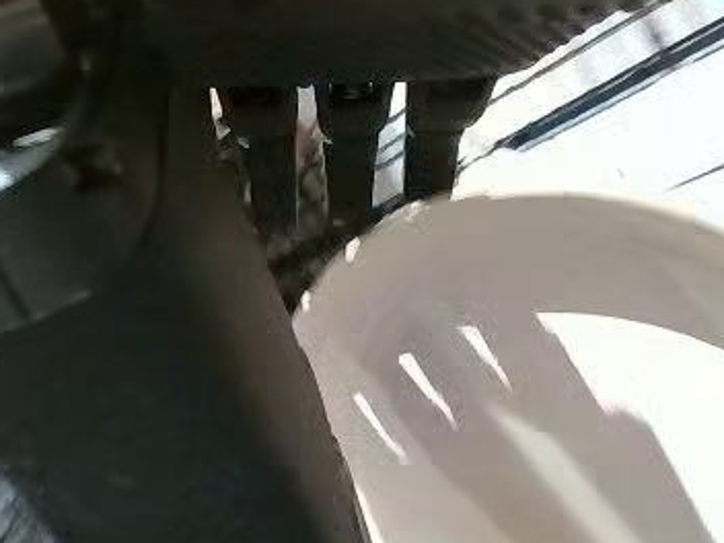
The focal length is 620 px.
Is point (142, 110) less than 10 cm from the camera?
Yes
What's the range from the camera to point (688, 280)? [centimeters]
Approx. 17.1 cm
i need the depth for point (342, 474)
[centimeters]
Approx. 9.4 cm
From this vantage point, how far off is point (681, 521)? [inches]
Approx. 7.3 in
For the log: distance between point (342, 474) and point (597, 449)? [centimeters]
Approx. 13.4 cm
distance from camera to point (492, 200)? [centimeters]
Approx. 17.7 cm
